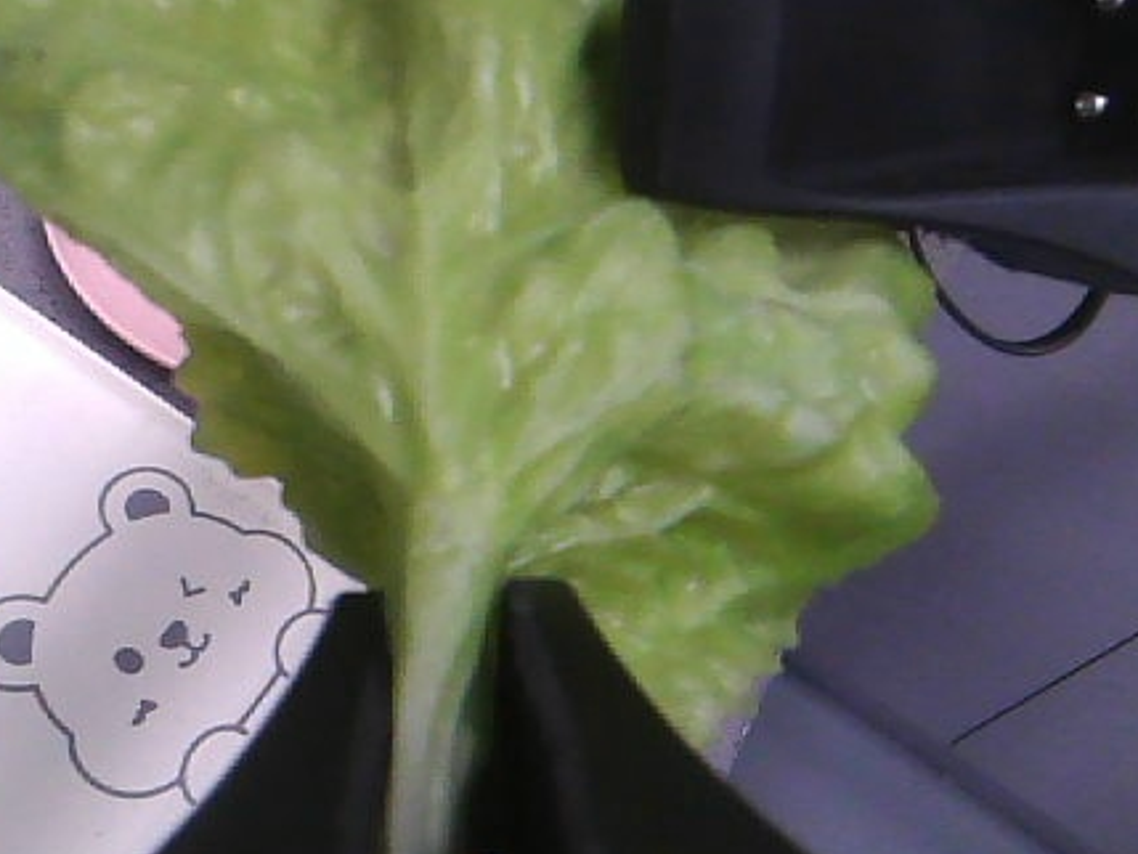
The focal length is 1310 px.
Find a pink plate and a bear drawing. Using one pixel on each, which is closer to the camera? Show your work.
Pink plate: at (149, 340), depth: about 53.1 cm
Bear drawing: at (181, 619), depth: about 48.3 cm
Compare the depths: 48.3 < 53.1
Closer to the camera: bear drawing
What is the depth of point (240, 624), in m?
0.488
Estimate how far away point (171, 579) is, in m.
0.491
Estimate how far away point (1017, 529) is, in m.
1.196
